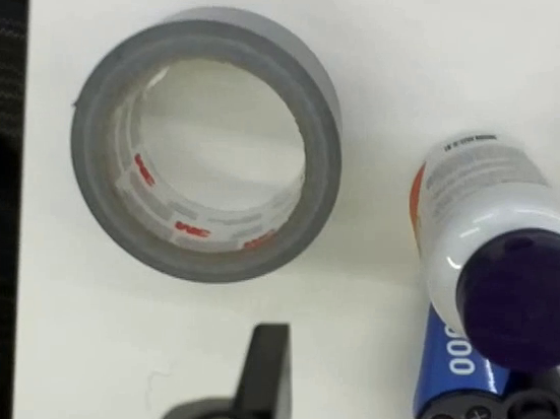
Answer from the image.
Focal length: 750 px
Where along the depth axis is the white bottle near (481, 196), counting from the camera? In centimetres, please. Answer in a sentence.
The camera is 25.7 cm from the white bottle near (481, 196).

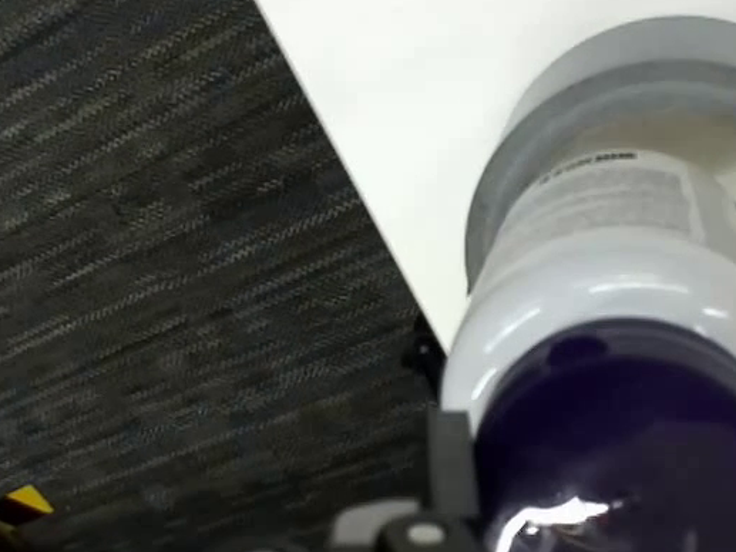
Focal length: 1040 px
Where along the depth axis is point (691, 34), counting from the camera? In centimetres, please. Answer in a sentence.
The camera is 26.1 cm from point (691, 34).

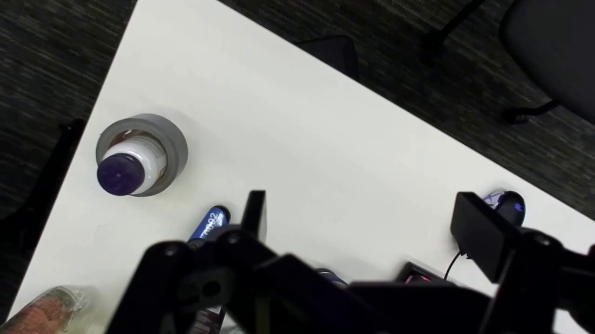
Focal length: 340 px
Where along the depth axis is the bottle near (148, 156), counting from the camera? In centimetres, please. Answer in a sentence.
The camera is 39.8 cm from the bottle near (148, 156).

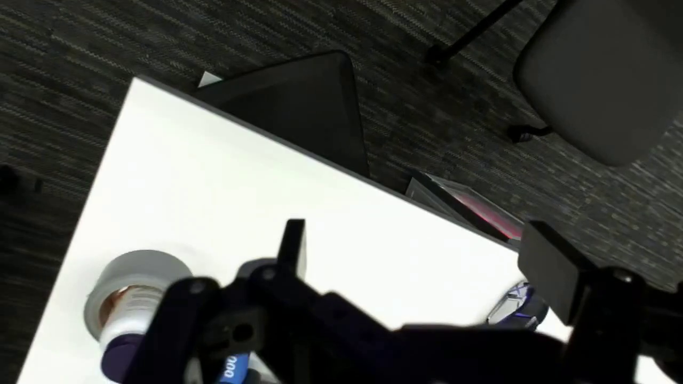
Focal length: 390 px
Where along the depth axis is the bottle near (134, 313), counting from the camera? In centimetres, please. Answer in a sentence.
The camera is 37.6 cm from the bottle near (134, 313).

